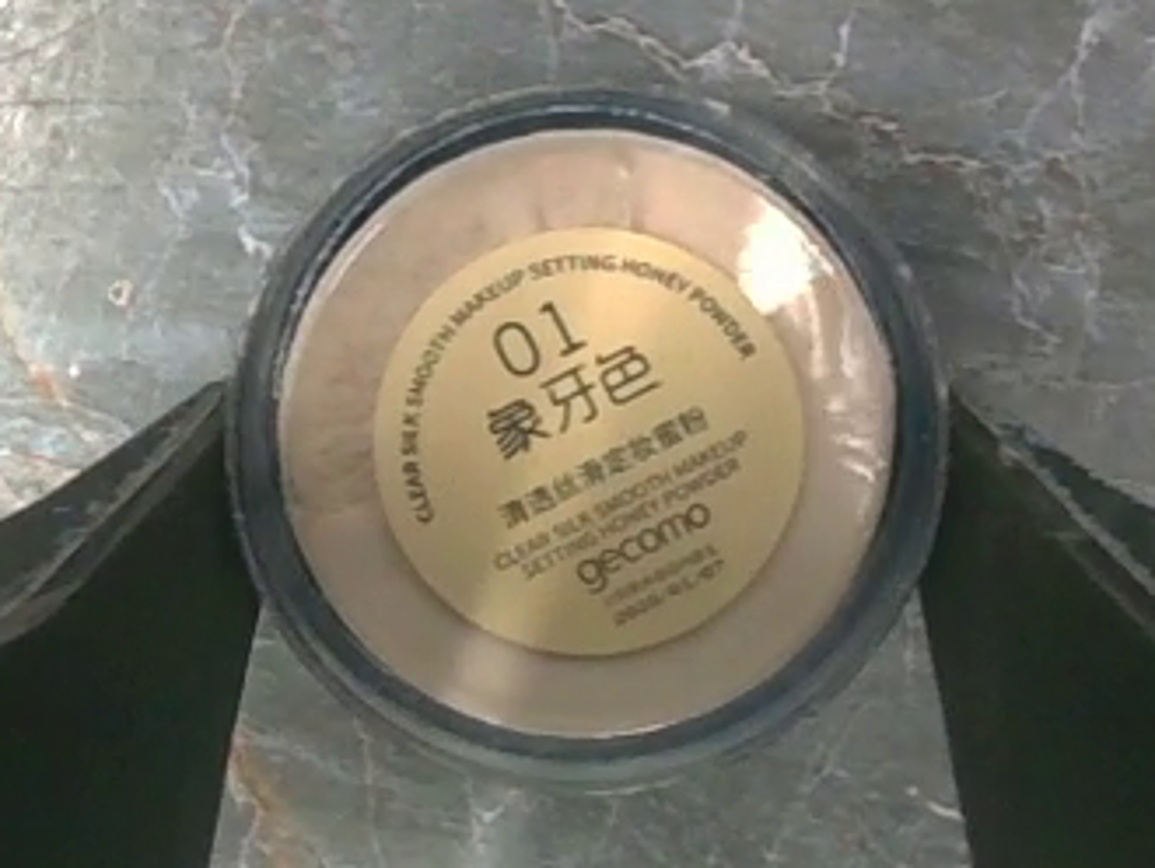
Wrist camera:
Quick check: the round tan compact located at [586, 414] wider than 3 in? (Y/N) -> N
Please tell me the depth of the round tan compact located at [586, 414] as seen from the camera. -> 0.119 m
